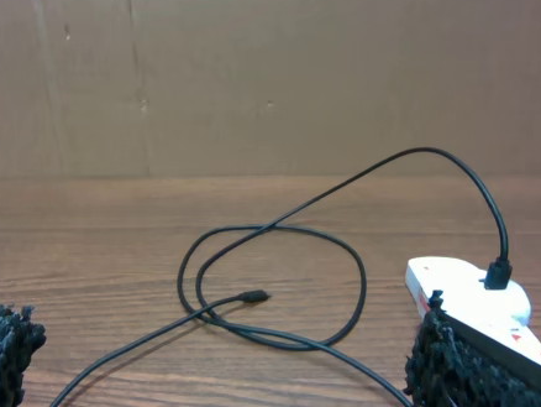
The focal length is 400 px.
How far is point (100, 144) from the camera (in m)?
0.647
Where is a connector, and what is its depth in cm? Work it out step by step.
Location: (498, 275)
Endpoints: (493, 289), (504, 259)
Size in pixels = √((504 − 493)² + (289 − 259)²) = 32 px
Physical size ≈ 2.3 cm
Depth = focal length × physical size ÷ size in pixels = 400 × 2.3 ÷ 32 = 28.7 cm
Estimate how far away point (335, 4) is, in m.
0.534
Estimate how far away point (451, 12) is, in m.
0.525
